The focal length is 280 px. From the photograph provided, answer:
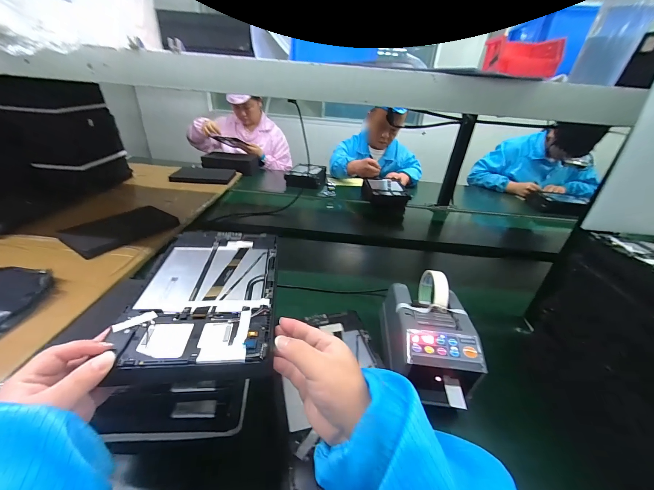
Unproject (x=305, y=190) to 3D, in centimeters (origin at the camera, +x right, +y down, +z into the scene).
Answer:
(-10.1, -25.4, 130.5)

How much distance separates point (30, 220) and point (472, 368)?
1.228 meters

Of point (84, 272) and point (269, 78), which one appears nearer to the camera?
point (269, 78)

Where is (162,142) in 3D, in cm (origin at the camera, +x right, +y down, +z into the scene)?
(-133.6, -83.3, 226.6)

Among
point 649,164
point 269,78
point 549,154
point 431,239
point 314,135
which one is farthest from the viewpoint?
point 314,135

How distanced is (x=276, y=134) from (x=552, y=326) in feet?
4.893

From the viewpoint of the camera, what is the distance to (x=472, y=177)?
62.43 inches

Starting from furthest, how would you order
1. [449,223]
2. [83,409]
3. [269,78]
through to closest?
[449,223] → [269,78] → [83,409]

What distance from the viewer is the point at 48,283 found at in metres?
0.555

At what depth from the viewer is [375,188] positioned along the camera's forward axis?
1145 mm

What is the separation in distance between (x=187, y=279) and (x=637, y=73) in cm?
77.9

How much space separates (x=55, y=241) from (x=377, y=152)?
1.291m

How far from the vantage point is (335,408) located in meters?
0.220

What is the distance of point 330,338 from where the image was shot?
26.8 centimetres

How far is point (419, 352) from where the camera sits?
380mm

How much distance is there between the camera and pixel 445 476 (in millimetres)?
183

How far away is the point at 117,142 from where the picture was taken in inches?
43.02

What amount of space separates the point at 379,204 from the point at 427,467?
102.9 cm

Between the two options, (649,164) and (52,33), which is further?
(649,164)

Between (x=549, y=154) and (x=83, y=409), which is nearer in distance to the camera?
(x=83, y=409)

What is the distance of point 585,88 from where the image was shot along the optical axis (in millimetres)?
397

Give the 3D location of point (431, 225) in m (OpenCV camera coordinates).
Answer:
(0.471, -0.087, 1.254)

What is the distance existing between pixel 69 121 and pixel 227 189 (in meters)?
0.526
